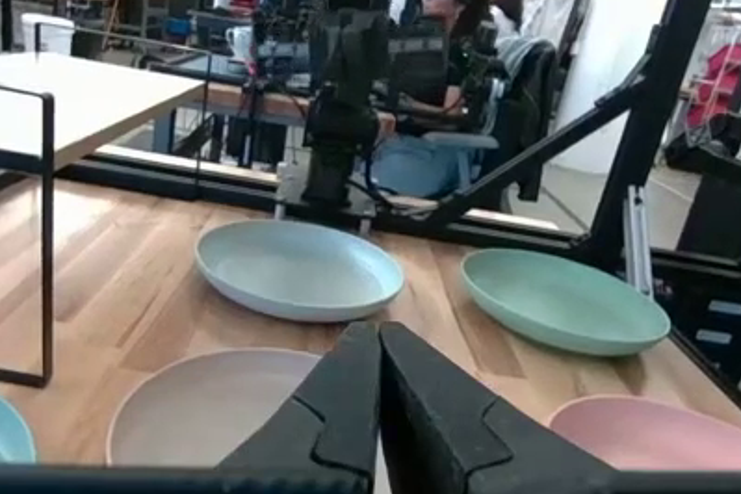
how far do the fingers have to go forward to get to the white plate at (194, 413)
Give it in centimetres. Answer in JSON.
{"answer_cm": 22.1}
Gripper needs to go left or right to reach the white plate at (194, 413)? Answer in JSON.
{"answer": "left"}
